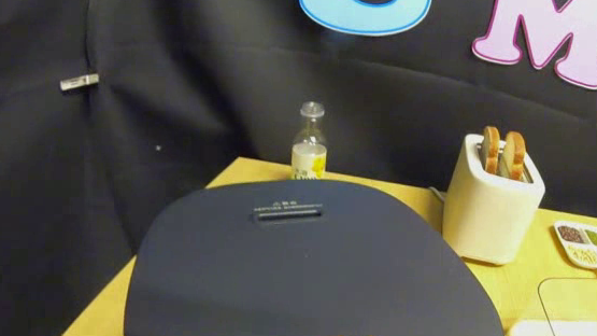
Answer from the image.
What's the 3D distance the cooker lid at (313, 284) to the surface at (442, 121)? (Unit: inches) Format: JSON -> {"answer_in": 23.6}
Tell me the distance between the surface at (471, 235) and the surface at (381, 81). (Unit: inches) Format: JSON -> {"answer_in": 15.5}
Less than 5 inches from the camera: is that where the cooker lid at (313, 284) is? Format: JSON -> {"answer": false}
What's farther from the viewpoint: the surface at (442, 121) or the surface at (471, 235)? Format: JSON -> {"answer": "surface at (442, 121)"}
